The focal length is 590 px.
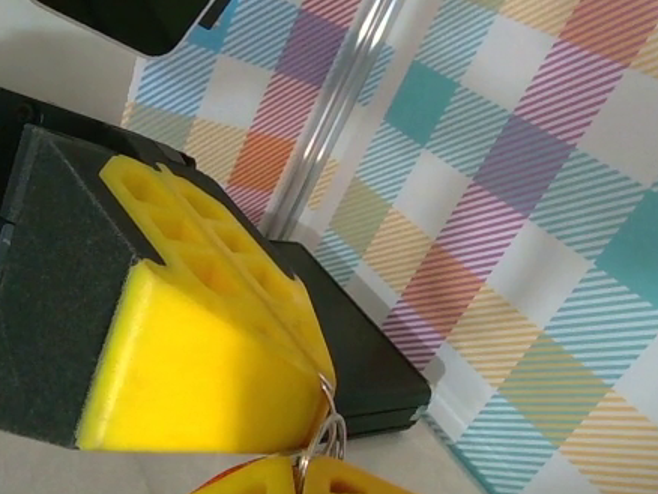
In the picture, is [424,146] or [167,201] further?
[424,146]

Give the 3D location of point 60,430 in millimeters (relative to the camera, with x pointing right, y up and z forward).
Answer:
(-46, -31, 96)

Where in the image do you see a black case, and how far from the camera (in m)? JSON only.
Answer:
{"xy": [374, 361], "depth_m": 0.624}

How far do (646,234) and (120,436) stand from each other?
0.59 meters

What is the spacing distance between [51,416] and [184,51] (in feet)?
2.25

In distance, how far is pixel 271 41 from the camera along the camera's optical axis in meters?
0.78

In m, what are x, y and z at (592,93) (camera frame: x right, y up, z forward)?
(0.271, 0.157, 0.632)

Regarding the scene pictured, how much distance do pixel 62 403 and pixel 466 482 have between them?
24.07 inches

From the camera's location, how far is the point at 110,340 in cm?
9.2

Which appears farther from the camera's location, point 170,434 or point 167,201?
point 167,201

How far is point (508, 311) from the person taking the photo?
674 mm

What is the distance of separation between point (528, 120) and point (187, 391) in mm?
657

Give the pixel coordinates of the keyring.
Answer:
[329,428]

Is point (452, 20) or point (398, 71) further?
point (398, 71)

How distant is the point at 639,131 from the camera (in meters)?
0.60

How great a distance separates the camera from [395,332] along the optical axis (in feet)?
2.58

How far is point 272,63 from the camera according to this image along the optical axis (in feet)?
2.62

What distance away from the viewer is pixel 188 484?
458 mm

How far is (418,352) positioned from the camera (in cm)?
75.6
